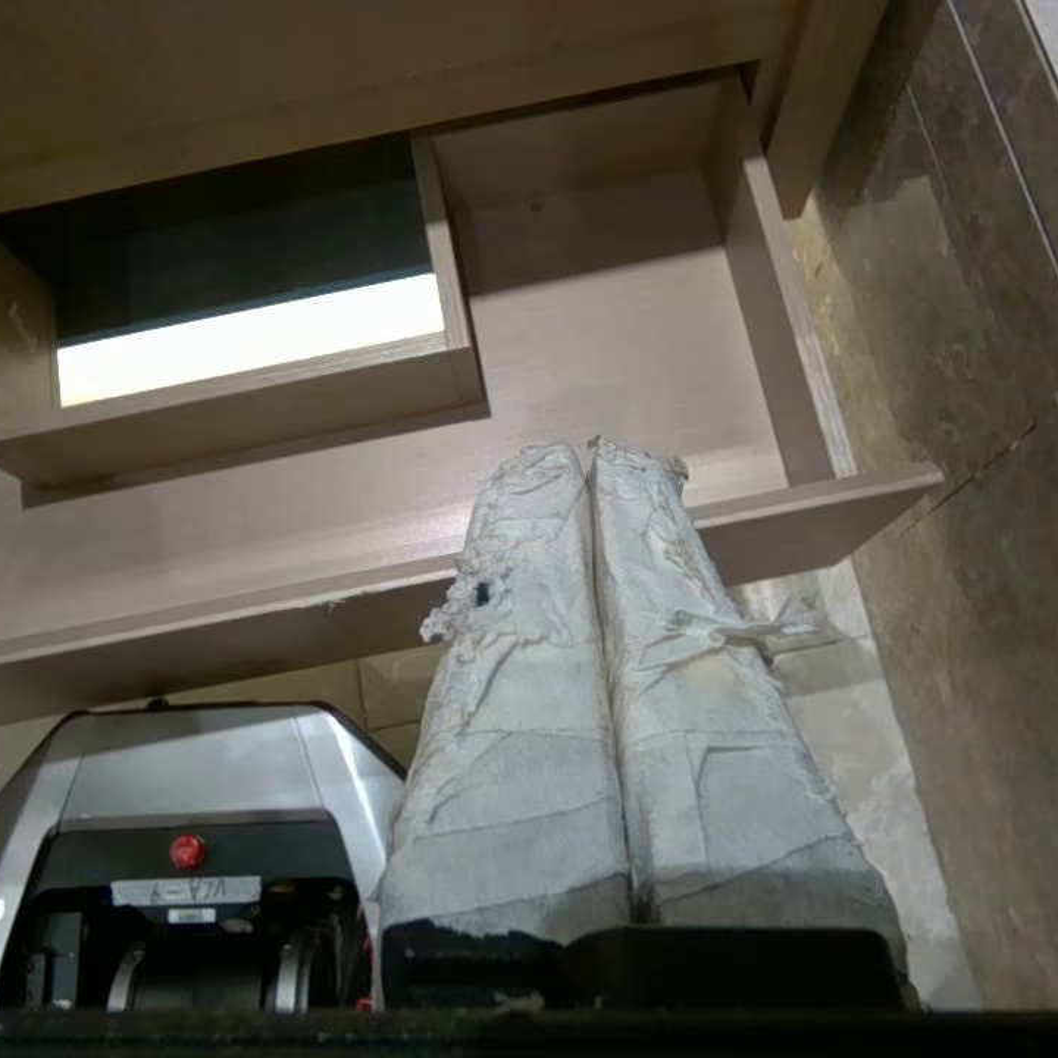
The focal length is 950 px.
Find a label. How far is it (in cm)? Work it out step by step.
Location: (240, 886)
Opposite edges: (112, 893), (260, 889)
Span in pixels = sqrt((260 - 112)**2 + (893 - 889)**2) = 148 px
Real span ~ 12.3 cm
Depth = focal length * real span / span in pixels = 950 * 12.3 / 148 = 79.0 cm
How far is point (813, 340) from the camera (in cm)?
70.5
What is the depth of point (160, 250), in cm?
93.6
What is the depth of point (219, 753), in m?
0.778
